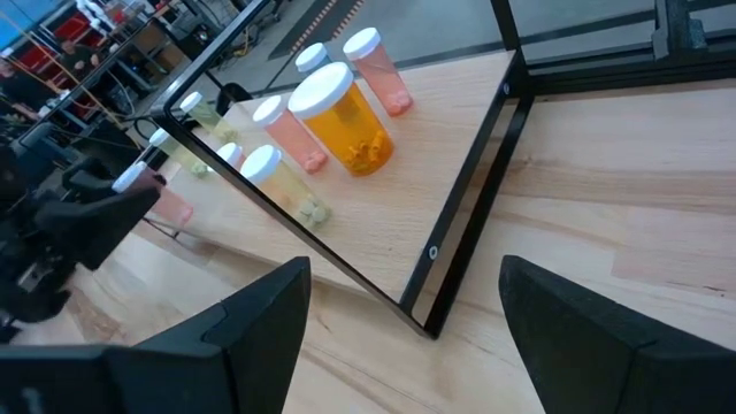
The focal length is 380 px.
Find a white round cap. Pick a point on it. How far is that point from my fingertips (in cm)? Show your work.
Where the fingertips would meet: pixel (402, 271), depth ≈ 10.9 cm
White round cap: pixel (313, 55), depth ≈ 25.6 cm
Ahead = object depth - fingertip depth = 25.6 - 10.9 = 14.7 cm
Right of the fingertips ≈ -4.6 cm
Down from the fingertips ≈ -12.1 cm
Total distance = sqrt(ahead^2 + right^2 + down^2) = sqrt(14.7^2 + (-4.6)^2 + (-12.1)^2) = 19.6 cm
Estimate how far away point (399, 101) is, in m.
0.254
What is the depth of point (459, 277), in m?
0.228
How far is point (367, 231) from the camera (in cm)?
20.1
